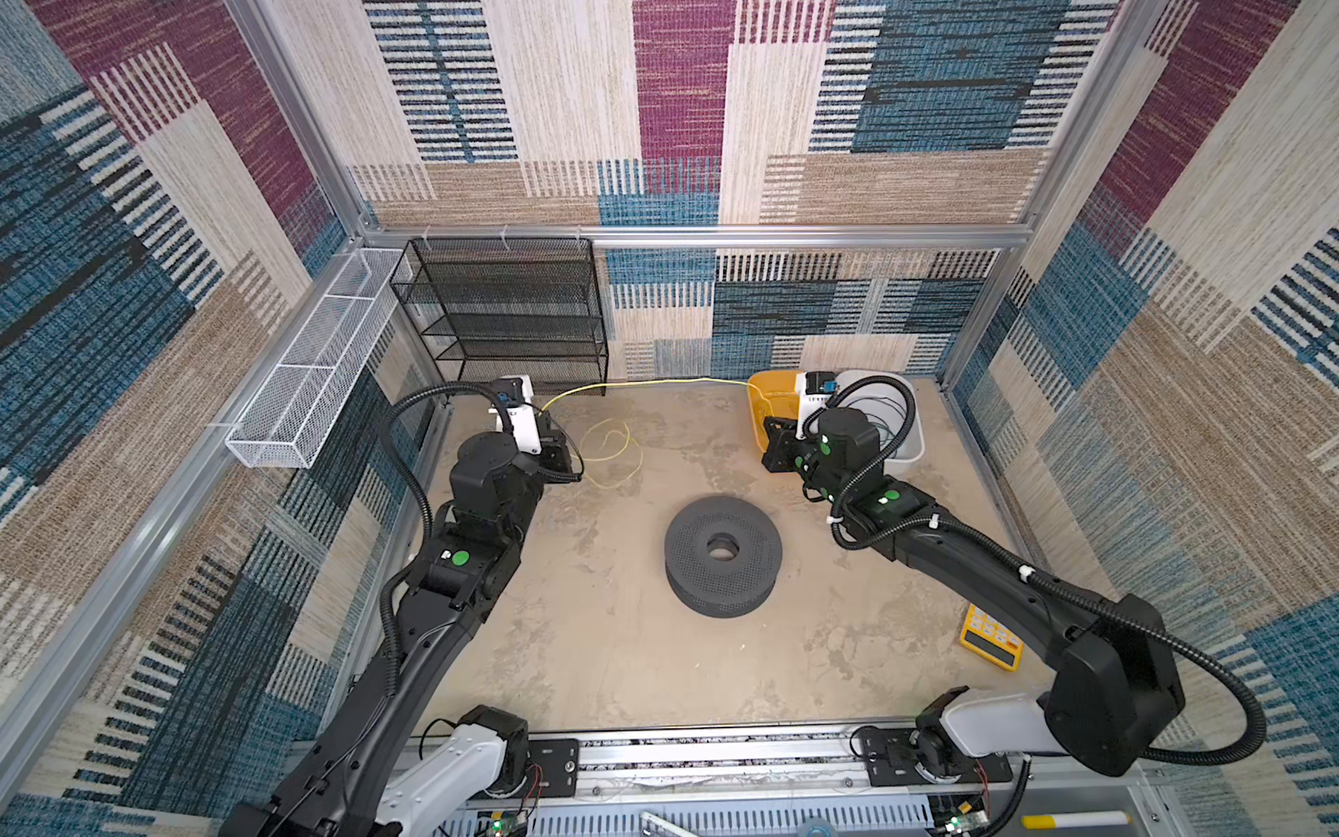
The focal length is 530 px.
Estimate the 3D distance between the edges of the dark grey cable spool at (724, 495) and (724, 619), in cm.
21.0
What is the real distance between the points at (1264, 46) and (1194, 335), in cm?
32.1
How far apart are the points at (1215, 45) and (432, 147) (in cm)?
107.8
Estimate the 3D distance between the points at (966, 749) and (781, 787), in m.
0.252
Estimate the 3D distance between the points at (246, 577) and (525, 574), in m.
0.388
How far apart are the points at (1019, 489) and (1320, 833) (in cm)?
57.7
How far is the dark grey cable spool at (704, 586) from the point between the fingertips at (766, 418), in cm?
28.6
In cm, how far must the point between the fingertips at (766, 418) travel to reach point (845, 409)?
19.3
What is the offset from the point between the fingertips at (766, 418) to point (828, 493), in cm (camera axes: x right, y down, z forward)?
4.9, 9.7, -16.2
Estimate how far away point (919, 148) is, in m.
0.886
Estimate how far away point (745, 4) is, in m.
0.719
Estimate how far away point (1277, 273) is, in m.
0.585
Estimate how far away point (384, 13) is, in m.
0.720
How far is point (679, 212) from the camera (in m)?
0.961
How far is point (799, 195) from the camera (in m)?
0.944
